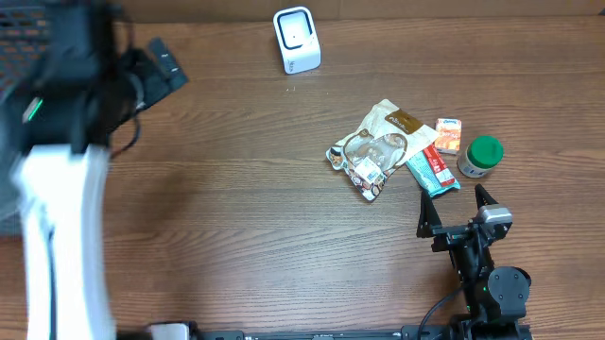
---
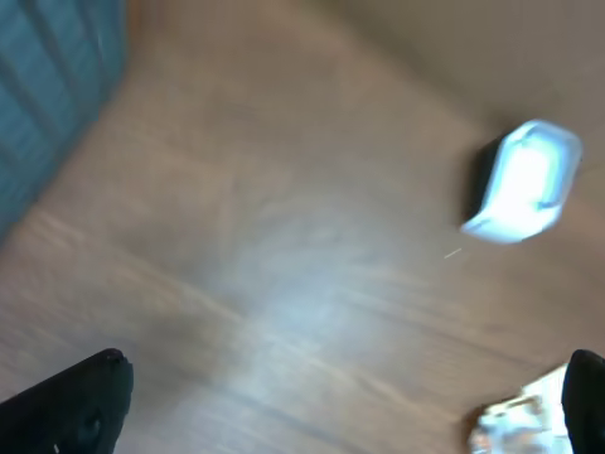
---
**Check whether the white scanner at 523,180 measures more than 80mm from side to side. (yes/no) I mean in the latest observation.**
Yes

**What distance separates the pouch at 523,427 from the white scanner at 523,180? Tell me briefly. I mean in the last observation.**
The distance of the pouch at 523,427 from the white scanner at 523,180 is about 294mm.

